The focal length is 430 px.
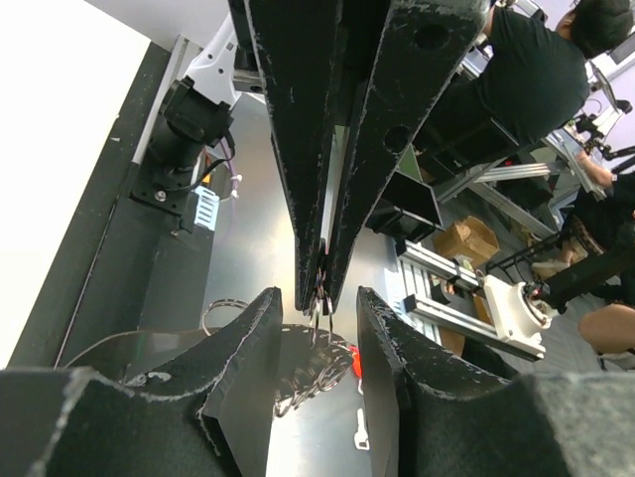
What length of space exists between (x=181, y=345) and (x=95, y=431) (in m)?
0.476

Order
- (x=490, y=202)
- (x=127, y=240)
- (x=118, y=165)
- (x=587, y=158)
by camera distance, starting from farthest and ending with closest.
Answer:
(x=490, y=202) > (x=587, y=158) > (x=118, y=165) > (x=127, y=240)

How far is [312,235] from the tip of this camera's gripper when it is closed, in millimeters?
22

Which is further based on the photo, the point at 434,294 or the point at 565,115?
the point at 565,115

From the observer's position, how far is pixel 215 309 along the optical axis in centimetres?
53.2

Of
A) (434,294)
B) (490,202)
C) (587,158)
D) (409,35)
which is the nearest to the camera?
(409,35)

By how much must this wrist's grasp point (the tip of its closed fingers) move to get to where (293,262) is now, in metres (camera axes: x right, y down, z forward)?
(-0.038, 0.017, 0.507)

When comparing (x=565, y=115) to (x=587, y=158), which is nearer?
(x=565, y=115)

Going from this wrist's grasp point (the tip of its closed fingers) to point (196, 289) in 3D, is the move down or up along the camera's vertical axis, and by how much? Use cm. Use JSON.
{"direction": "down", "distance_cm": 4.3}

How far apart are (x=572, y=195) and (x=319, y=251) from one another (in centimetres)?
393.2

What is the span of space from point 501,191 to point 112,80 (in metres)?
3.163

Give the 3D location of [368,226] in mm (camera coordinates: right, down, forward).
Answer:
(98, -24, 821)

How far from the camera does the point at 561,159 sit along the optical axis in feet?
9.860

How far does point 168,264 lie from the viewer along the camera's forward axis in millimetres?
524

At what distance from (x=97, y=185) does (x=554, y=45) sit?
164.1 cm

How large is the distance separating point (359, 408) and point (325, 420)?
0.207ft

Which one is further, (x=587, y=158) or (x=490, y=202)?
(x=490, y=202)

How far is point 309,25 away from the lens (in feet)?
0.342

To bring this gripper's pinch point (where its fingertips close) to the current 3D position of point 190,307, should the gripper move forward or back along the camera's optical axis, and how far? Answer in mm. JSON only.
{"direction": "forward", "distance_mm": 362}

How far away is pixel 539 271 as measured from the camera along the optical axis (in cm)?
303.8

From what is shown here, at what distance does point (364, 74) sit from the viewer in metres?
0.120

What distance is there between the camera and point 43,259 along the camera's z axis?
439 mm

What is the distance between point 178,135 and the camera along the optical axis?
55.7cm

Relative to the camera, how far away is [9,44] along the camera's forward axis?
0.551m

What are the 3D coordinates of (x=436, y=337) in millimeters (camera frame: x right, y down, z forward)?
(221, 183, 792)

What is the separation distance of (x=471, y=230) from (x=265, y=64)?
268.9 cm

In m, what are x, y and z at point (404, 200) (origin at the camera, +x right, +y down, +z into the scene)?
(0.183, -0.080, 0.905)
